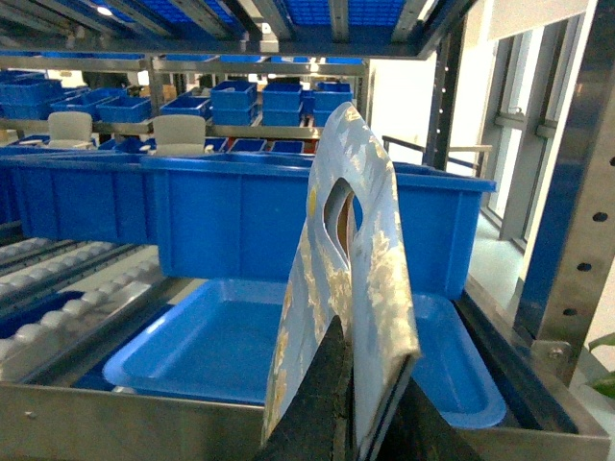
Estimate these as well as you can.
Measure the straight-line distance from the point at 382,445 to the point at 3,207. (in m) 1.049 metres
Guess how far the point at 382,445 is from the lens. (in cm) 6.8 centimetres
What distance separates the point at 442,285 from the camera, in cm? 54.1 centimetres
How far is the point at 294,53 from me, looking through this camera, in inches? 39.6 inches
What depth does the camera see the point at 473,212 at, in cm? 51.0 centimetres
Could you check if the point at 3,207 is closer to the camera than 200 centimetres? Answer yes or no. yes
